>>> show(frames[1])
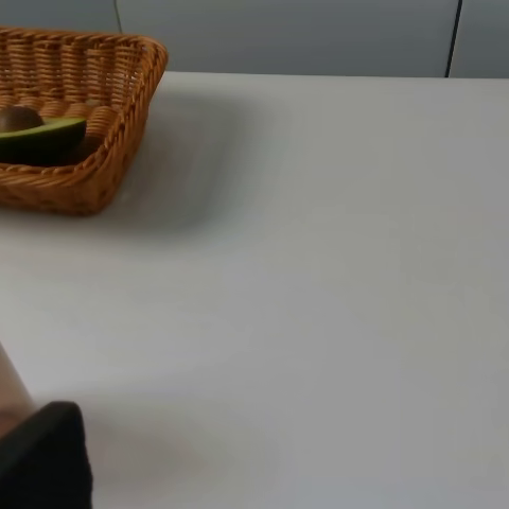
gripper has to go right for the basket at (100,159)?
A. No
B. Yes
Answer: A.
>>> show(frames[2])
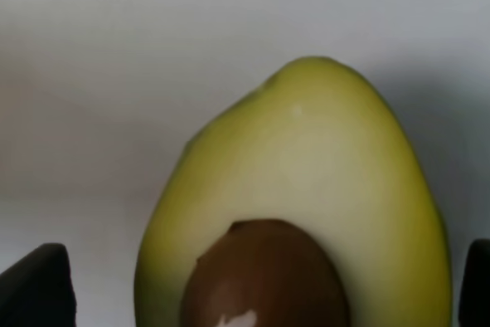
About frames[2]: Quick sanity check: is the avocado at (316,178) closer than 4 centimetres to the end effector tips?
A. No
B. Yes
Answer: B.
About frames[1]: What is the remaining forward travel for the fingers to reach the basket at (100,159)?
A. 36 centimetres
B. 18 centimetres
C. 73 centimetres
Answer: A.
